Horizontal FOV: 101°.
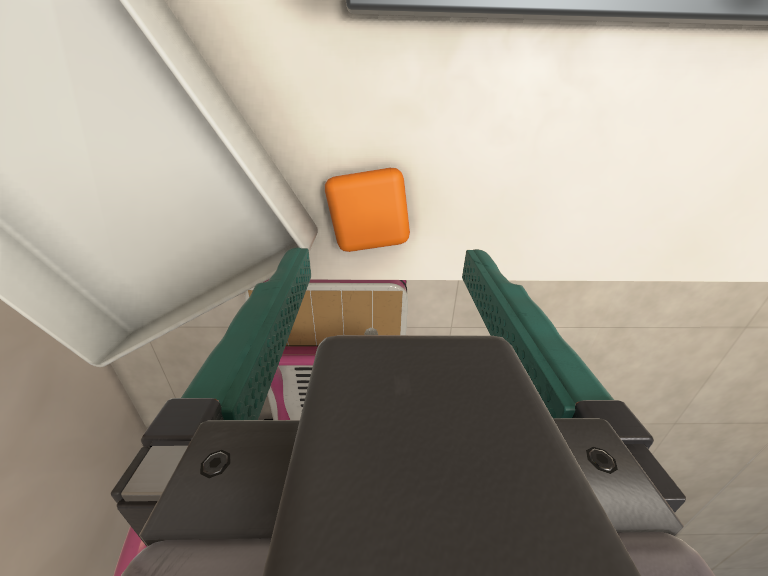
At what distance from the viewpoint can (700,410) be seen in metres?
1.546

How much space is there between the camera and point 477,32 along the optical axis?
0.656 feet

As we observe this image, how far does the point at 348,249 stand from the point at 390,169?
0.226ft

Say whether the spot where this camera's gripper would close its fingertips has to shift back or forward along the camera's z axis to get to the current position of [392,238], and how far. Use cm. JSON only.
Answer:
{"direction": "forward", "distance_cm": 8.1}

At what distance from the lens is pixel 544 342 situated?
0.326 feet

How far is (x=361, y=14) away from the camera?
0.638ft

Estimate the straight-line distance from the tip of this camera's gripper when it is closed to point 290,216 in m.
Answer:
0.090

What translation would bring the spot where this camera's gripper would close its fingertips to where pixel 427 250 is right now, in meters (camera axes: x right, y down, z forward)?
(0.036, -0.019, 0.106)

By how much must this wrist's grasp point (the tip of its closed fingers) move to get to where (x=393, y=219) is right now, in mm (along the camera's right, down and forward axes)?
(5, -39, 73)

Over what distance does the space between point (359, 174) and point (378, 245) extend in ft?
0.181

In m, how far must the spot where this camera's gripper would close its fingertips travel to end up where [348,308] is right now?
0.817

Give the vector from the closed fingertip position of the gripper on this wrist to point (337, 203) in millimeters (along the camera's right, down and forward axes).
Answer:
(-36, -49, 66)

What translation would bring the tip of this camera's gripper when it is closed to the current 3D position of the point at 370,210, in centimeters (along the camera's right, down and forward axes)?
(-1.2, -4.5, 7.0)

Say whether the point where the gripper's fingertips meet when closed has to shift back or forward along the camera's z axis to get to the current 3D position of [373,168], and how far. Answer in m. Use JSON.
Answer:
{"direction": "forward", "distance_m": 0.072}

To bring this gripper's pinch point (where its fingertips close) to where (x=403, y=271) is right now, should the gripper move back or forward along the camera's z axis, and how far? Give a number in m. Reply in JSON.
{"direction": "forward", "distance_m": 0.116}

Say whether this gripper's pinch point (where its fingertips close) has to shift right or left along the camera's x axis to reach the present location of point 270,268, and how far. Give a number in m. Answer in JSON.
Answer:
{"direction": "left", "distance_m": 0.086}

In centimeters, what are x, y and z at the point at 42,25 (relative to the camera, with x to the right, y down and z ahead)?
(-20.6, -15.8, 19.1)

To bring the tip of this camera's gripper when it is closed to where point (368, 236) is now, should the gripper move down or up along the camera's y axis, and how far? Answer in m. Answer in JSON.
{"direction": "up", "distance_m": 0.027}

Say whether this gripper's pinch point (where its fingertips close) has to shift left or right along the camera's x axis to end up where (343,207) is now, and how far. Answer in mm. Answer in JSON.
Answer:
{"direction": "left", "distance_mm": 32}

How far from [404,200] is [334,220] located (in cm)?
5.5
